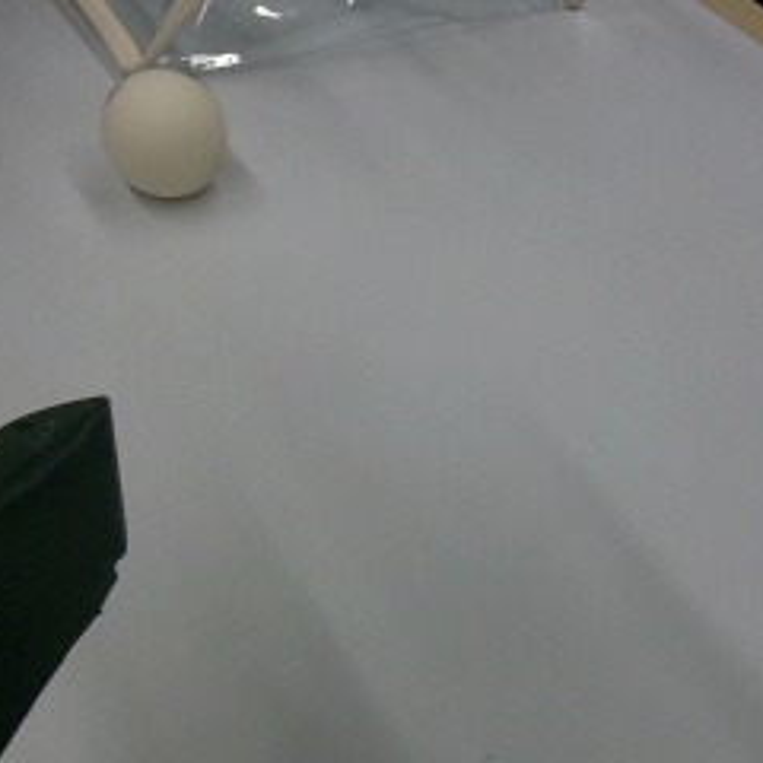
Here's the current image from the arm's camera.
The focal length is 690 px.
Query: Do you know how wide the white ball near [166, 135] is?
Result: 3.7 cm
